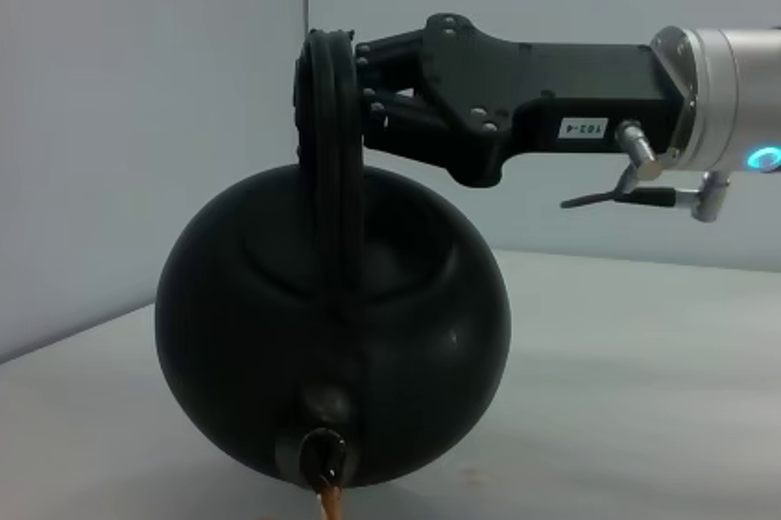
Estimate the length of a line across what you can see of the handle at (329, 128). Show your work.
Actual size ≈ 8.4 cm
Edges: (325, 31), (337, 293)
Apparent size = √((337 − 325)² + (293 − 31)²) = 262 px
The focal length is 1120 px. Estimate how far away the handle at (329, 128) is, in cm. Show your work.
Depth = focal length × actual size / apparent size = 1120 × 8.4 / 262 = 35.9 cm
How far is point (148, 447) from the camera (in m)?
0.514
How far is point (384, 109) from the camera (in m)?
0.385
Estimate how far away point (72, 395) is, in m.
0.591
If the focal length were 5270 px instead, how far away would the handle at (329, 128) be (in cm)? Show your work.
Depth = focal length × actual size / apparent size = 5270 × 8.4 / 262 = 169.0 cm
